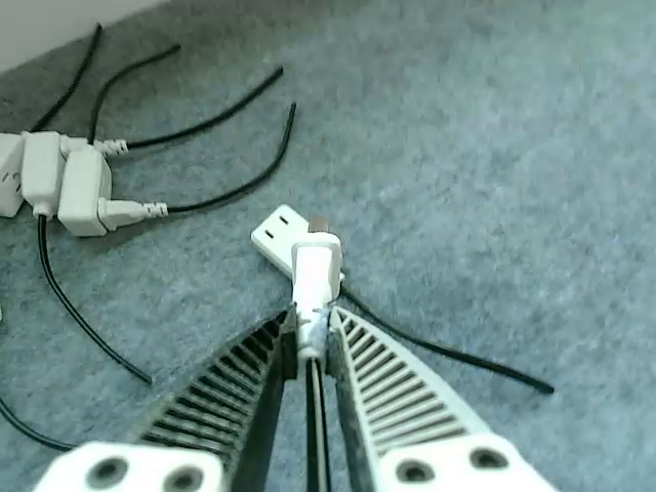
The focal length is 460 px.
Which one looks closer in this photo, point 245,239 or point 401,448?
point 401,448

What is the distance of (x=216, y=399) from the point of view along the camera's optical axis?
0.091 m

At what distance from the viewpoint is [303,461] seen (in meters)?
0.231

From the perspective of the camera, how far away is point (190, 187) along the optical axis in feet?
1.010

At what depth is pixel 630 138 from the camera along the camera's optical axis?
1.001ft

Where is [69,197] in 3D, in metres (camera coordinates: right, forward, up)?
(-0.153, 0.275, 0.029)

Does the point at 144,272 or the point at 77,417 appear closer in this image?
the point at 77,417

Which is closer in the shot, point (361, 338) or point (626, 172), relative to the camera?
point (361, 338)

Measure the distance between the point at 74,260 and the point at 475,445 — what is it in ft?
0.921

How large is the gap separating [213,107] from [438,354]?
232mm

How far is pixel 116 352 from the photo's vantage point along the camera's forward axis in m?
0.262

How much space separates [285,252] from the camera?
26.0 centimetres

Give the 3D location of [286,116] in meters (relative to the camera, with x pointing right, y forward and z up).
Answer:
(-0.030, 0.331, 0.093)

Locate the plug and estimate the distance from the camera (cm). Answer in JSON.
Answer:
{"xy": [317, 270], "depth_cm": 14.2}

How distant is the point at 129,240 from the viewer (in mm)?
292

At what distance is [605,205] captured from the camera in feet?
0.930

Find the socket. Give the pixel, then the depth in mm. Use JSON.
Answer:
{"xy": [276, 234], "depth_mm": 266}

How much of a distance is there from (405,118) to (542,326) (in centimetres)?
16.3

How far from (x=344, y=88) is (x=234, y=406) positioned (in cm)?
29.2
